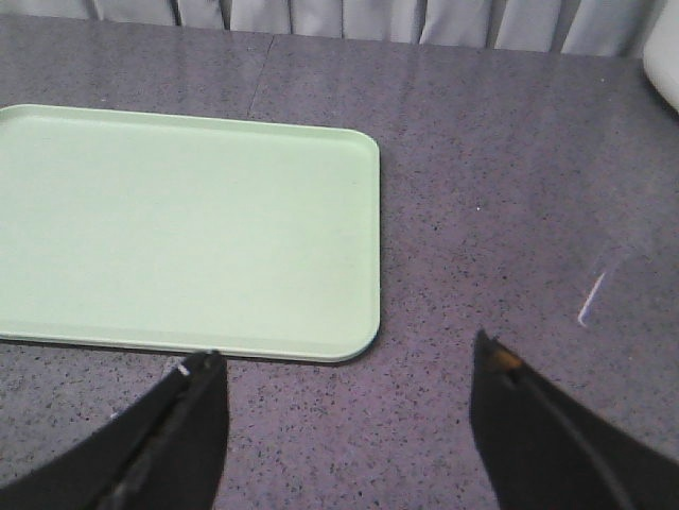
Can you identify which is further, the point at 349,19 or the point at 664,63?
the point at 349,19

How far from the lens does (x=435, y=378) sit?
1.108ft

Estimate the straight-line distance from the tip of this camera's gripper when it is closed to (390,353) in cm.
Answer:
23.9

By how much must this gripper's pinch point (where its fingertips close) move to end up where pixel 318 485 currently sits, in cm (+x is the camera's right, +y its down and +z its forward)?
(-1.2, 10.1, 17.2)

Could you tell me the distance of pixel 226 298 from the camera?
371mm

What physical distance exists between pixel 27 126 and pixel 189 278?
10.59 inches

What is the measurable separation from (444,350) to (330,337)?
7.7 centimetres

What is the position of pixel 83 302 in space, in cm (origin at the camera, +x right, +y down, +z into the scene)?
(-17.4, 4.1, 36.2)

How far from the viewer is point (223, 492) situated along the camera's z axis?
283 mm

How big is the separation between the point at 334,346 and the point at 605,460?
0.282 meters

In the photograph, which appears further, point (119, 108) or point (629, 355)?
point (119, 108)

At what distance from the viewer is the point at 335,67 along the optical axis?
63.4 cm

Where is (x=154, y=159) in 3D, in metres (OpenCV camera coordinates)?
(-0.165, -0.075, 0.477)

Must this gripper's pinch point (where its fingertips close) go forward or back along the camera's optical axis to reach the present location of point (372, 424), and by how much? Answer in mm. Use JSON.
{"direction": "forward", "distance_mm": 197}

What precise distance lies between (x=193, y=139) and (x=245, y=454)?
313 millimetres

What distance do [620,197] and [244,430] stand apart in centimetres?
38.8

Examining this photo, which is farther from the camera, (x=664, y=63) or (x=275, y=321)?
(x=664, y=63)

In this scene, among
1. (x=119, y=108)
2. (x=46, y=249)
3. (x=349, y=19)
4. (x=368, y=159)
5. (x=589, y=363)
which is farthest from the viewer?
(x=349, y=19)

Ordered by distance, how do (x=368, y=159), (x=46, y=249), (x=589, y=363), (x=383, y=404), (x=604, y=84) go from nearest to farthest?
1. (x=383, y=404)
2. (x=589, y=363)
3. (x=46, y=249)
4. (x=368, y=159)
5. (x=604, y=84)

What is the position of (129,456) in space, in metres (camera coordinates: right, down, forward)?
(-0.029, 0.030, 0.074)

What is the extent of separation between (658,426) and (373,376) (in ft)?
0.575

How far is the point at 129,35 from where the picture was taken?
2.192 ft

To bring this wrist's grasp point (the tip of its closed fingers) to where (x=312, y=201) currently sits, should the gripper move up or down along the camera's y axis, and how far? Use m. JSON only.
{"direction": "up", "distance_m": 0.067}

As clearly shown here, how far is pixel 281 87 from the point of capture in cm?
59.5

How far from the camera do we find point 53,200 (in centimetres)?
43.4

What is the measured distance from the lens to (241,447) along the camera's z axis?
30.0 cm

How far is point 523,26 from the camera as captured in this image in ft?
2.193
